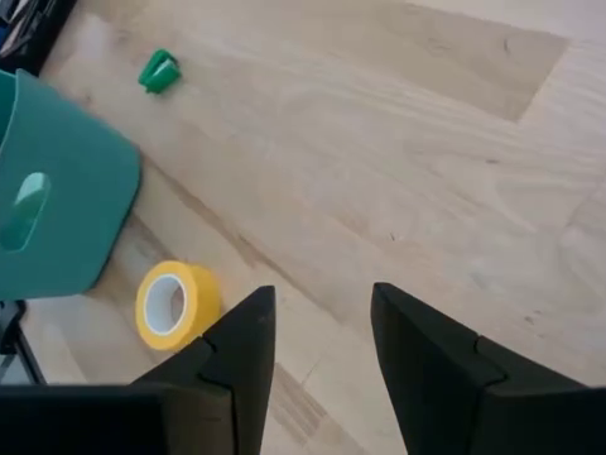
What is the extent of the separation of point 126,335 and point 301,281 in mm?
170

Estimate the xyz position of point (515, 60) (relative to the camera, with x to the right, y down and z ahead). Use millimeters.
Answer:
(114, -90, 225)

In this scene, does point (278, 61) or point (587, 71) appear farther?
point (278, 61)

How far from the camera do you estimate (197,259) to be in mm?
309

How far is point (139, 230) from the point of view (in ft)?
1.153

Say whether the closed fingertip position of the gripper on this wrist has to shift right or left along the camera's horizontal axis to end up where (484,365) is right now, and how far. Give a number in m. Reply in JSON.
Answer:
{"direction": "right", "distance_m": 0.023}

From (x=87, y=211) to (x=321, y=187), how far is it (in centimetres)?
19.1

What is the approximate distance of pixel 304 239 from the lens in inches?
10.46

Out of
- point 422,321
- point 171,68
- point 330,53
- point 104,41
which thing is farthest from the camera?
point 104,41

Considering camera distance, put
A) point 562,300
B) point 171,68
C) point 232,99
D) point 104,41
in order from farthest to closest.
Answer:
point 104,41 > point 171,68 > point 232,99 > point 562,300

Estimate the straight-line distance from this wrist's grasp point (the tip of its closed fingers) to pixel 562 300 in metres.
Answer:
0.139

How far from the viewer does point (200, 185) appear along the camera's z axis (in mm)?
326

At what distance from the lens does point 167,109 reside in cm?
36.9

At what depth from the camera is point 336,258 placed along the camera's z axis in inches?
9.89

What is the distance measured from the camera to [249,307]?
0.287 ft

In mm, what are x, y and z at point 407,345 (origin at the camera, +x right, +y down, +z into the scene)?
(21, 24, 83)

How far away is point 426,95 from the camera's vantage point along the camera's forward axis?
246 millimetres

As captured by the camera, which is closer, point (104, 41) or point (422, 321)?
point (422, 321)

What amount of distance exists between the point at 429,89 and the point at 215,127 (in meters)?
0.170

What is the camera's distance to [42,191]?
29.2cm

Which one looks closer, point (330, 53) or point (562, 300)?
point (562, 300)

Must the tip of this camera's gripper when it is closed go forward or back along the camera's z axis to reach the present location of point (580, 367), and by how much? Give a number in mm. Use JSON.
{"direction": "forward", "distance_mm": 73}

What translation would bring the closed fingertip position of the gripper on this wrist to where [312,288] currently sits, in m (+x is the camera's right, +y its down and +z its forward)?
(0.000, 0.019, 0.146)

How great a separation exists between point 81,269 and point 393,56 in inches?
11.49

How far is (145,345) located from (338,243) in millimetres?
181

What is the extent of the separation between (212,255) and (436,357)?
0.815 feet

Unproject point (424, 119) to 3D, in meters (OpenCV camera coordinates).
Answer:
(0.071, -0.063, 0.243)
